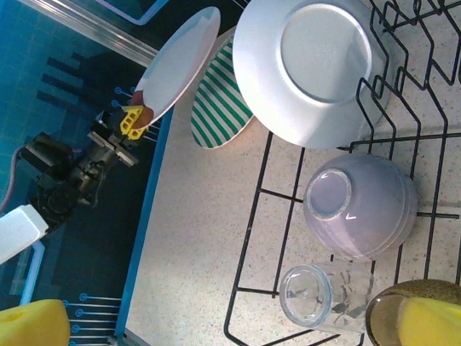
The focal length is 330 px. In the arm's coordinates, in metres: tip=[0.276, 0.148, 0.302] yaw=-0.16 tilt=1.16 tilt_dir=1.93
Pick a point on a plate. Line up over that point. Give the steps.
Plate: pixel (305, 48)
Going straight down, the gripper lands: right of the picture
Error right in the picture ≈ -0.060 m
Error up in the picture ≈ 0.286 m
Picture right, in the arm's axes = (cos(yaw), sin(yaw)) = (cos(-0.16), sin(-0.16)) = (0.987, -0.159)
Picture up, in the arm's axes = (-sin(yaw), cos(yaw)) = (0.159, 0.987)
Move = error right · picture right + error up · picture up = -0.060 · (0.987, -0.159) + 0.286 · (0.159, 0.987) = (-0.014, 0.292) m
New position = tip + move = (0.276, 0.148) + (-0.014, 0.292) = (0.262, 0.440) m
Length of the move = √((-0.014)² + 0.292²) = 0.292 m
Lined up before the move (within 0.02 m)? 0.292 ≥ 0.02, so no
